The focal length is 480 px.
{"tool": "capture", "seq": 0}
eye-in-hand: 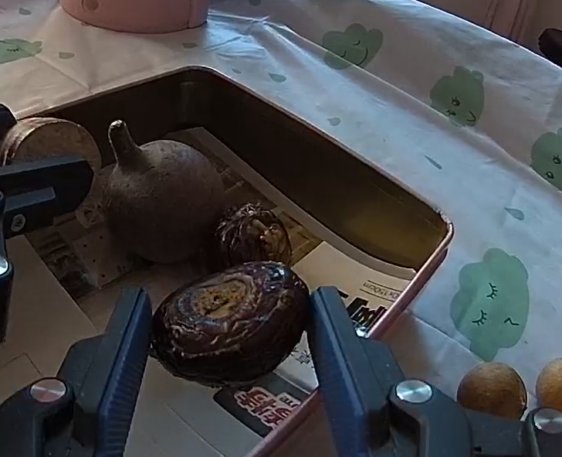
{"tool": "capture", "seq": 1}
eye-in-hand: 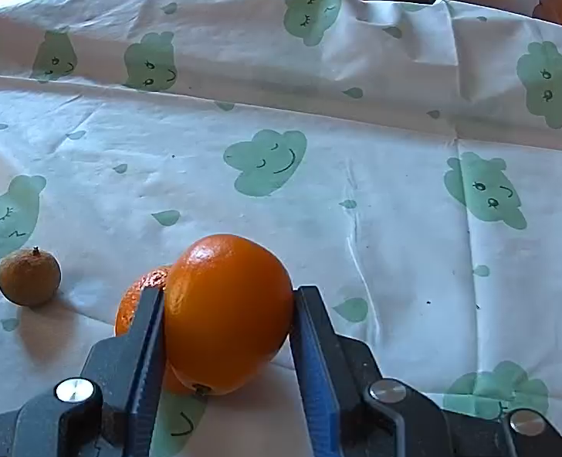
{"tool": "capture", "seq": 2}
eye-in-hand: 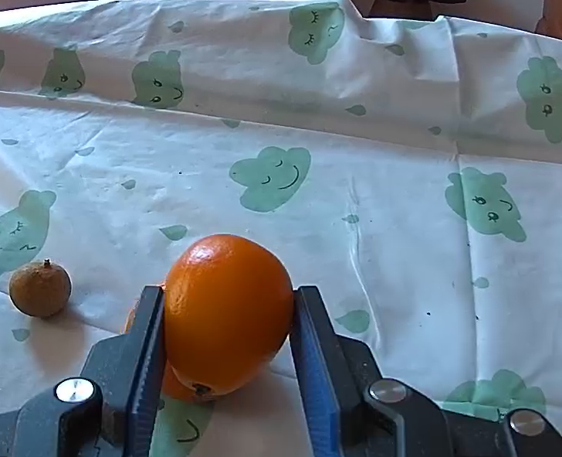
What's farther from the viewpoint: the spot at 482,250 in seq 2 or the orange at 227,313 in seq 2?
the spot at 482,250 in seq 2
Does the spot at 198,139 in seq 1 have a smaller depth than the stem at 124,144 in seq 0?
no
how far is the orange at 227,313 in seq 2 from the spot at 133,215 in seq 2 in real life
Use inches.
approximately 5.9 inches
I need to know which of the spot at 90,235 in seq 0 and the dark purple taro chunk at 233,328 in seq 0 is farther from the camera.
the spot at 90,235 in seq 0
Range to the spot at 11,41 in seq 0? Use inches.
approximately 11.5 inches
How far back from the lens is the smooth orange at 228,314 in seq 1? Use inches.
approximately 4.2 inches
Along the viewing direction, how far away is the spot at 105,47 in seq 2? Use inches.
approximately 13.3 inches
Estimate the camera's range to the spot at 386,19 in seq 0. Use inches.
approximately 14.1 inches
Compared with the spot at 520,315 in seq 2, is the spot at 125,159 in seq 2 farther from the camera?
yes
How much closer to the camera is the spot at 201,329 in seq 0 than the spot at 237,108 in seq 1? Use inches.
7.6 inches
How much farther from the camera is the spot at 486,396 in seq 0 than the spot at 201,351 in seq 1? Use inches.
1.8 inches
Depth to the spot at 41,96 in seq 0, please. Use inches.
approximately 9.8 inches
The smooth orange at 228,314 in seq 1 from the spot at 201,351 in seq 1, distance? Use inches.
approximately 0.4 inches
